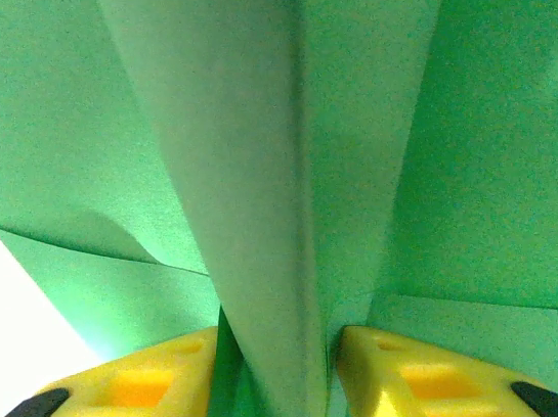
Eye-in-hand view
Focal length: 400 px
1. what is distance of the spot at pixel column 141, row 78 to the camera
Use m. Answer in a sentence.
From the viewpoint of this photo, the spot at pixel column 141, row 78 is 0.073 metres away.
2. Tell me how far it is between the spot at pixel column 141, row 78 and the spot at pixel column 396, row 287. Use m. Answer in a sentence.
The spot at pixel column 141, row 78 and the spot at pixel column 396, row 287 are 0.067 metres apart.
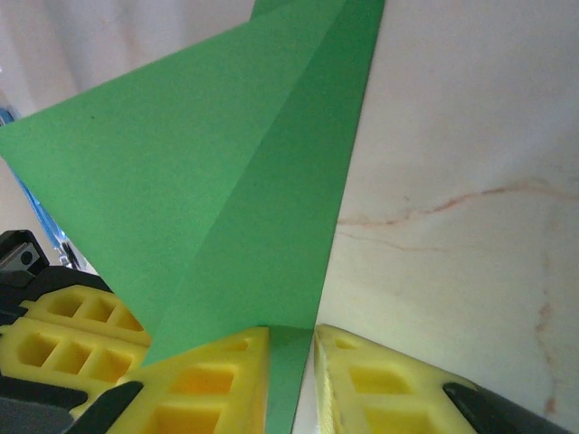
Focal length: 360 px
3. what is distance of the spot at pixel column 450, row 101 to the camera
Use m. Answer in a sentence.
From the viewpoint of this photo, the spot at pixel column 450, row 101 is 0.047 metres away.
4. Tell me how far it is between the spot at pixel column 93, row 413 and the spot at pixel column 393, row 170. Use m. Answer in a sentence.
The spot at pixel column 93, row 413 and the spot at pixel column 393, row 170 are 0.061 metres apart.
